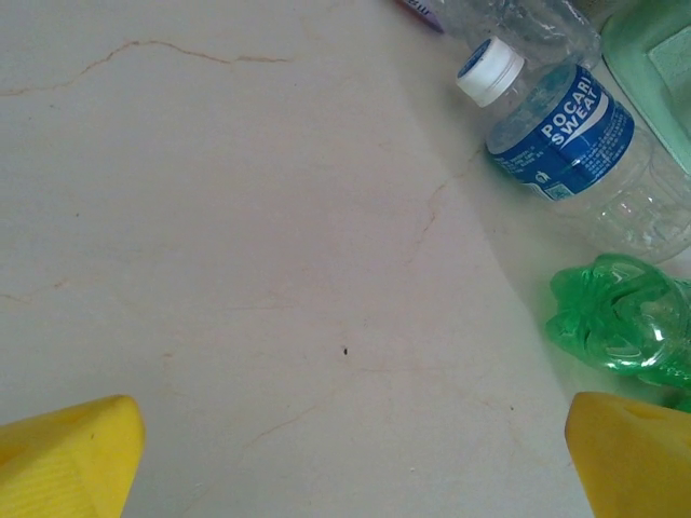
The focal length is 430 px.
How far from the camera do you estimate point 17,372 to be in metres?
0.129

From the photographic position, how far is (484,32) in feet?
0.808

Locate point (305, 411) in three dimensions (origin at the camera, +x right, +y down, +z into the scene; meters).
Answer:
(-0.016, 0.060, 0.166)

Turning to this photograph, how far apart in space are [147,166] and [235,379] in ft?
0.290

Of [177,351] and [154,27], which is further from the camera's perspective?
[154,27]

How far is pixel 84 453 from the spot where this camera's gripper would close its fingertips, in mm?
52

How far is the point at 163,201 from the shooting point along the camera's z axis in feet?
0.536

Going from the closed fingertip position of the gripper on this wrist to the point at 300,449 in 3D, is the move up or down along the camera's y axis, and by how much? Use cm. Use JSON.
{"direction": "down", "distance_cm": 3.8}

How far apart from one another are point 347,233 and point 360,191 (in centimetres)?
2.4

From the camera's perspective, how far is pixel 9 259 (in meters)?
0.136

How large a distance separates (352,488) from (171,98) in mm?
175

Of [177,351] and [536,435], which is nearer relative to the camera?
[177,351]

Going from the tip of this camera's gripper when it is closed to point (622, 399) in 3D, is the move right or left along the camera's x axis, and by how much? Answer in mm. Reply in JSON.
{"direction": "right", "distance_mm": 54}

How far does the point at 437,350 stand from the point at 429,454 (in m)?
0.046

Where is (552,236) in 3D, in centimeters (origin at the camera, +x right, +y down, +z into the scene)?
(12.9, -1.4, 26.5)

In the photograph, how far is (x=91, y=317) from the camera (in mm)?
142

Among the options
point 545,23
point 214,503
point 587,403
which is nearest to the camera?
point 587,403

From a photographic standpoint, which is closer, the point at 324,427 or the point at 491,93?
the point at 324,427

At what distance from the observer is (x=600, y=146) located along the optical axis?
214 millimetres

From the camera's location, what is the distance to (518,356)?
225 millimetres

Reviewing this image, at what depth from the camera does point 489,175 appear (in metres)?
0.254

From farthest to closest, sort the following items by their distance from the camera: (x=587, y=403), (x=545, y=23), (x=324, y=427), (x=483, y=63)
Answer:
(x=545, y=23) → (x=483, y=63) → (x=324, y=427) → (x=587, y=403)

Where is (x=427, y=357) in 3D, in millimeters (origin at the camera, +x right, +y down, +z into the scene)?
(38, 47, 199)

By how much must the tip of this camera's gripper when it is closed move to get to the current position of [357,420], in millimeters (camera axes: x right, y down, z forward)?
(3, 32, 82)

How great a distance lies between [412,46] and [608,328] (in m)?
0.189

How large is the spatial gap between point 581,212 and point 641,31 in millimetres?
208

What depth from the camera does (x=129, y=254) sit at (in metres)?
0.152
